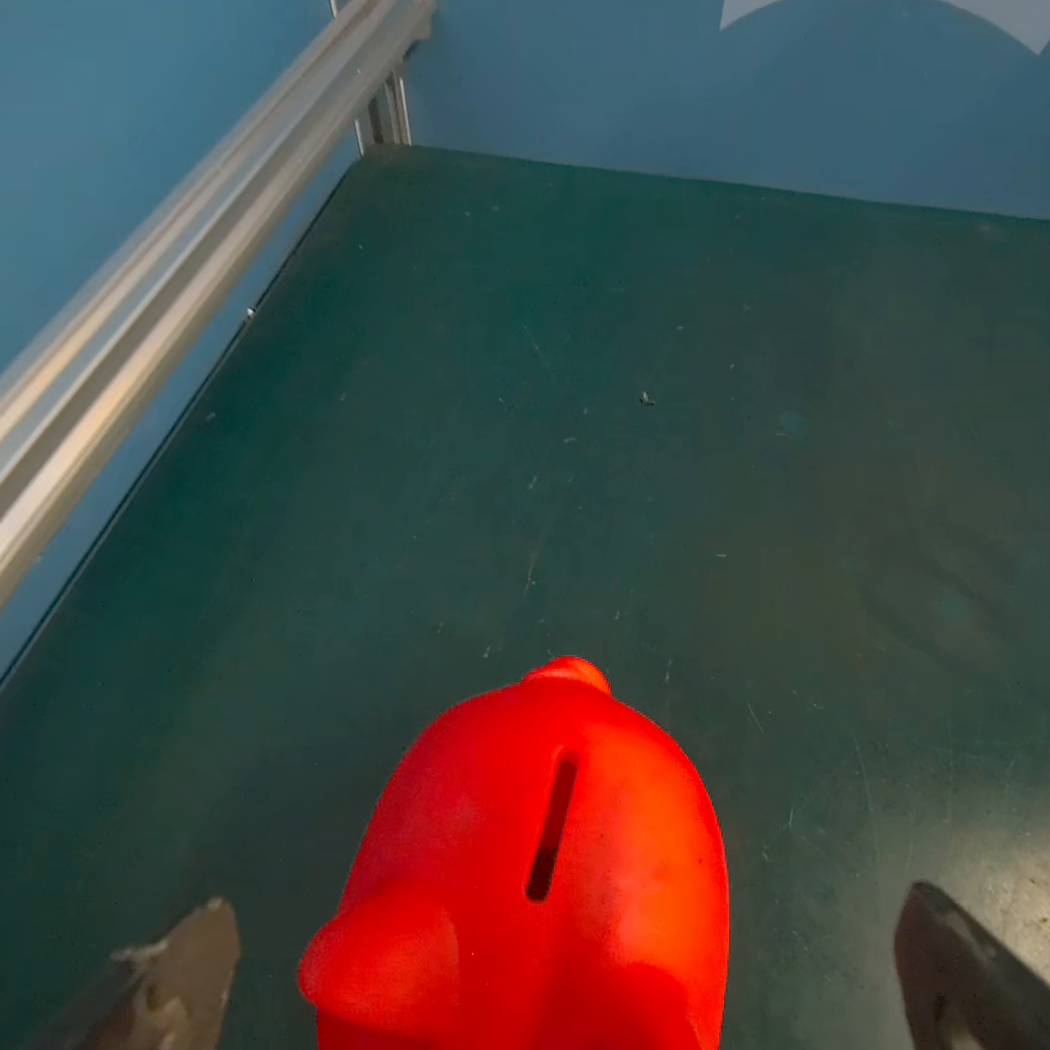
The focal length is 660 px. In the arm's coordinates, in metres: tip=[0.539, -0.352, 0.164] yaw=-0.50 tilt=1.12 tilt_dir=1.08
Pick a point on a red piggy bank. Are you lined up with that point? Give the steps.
Red piggy bank: pixel (547, 857)
Spot straight below the gripper: (565, 918)
Offset right in the image ~ -0.004 m
Offset up in the image ~ 0.011 m
Image right, in the arm's axes = (cos(yaw), sin(yaw)) = (cos(-0.50), sin(-0.50)) = (0.878, -0.479)
Image up, in the arm's axes = (-sin(yaw), cos(yaw)) = (0.479, 0.878)
Move = offset right * image right + offset up * image up = -0.004 * (0.878, -0.479) + 0.011 * (0.479, 0.878) = (0.002, 0.012) m
New position = tip + move = (0.539, -0.352) + (0.002, 0.012) = (0.541, -0.340) m
Distance to move = sqrt(0.002**2 + 0.012**2) = 0.012 m
Lined up (within 0.02 m)? 0.012 < 0.02, so yes
